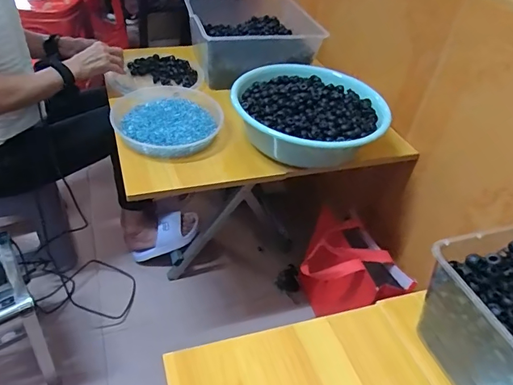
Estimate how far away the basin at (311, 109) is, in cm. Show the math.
Edges: (231, 102), (392, 118)
Physical size ~ 32.6 cm
Size in the image = sqrt((392 - 231)**2 + (118 - 102)**2) = 162 px
Focal length ~ 420 px
Depth = focal length * physical size / size in the image = 420 * 32.6 / 162 = 84.5 cm
